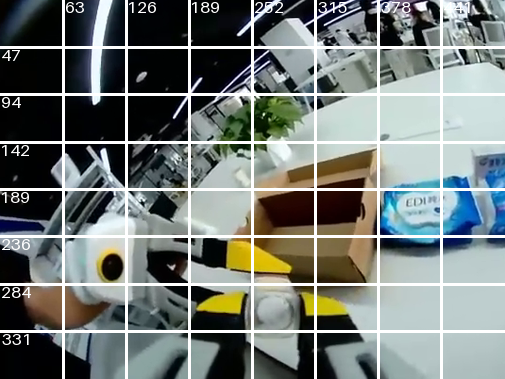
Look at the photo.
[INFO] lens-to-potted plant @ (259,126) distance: 73 cm
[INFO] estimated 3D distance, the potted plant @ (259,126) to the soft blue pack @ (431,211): 64 cm
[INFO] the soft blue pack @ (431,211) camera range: 21 cm
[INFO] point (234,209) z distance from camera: 81 cm
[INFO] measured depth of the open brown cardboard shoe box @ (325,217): 41 cm
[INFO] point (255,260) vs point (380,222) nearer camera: point (255,260)
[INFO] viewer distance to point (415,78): 61 cm
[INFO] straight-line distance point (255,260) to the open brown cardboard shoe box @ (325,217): 31 cm
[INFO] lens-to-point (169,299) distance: 15 cm
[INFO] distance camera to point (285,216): 49 cm
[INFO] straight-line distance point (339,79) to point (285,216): 313 cm
